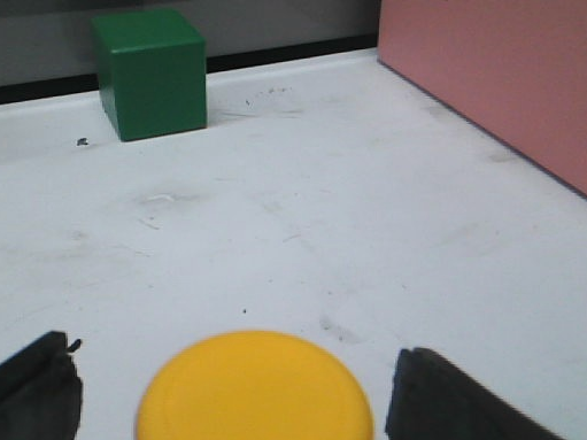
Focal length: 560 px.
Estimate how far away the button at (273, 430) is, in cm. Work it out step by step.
Real size ≈ 4.0 cm
Edge pixels: (136, 430), (372, 430)
Size in pixels = 372 - 136 = 236 px
Depth = focal length × real size / size in pixels = 560 × 4.0 / 236 = 9.5 cm
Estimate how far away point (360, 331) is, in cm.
20.5
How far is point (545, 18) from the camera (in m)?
0.254
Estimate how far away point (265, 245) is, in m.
0.240
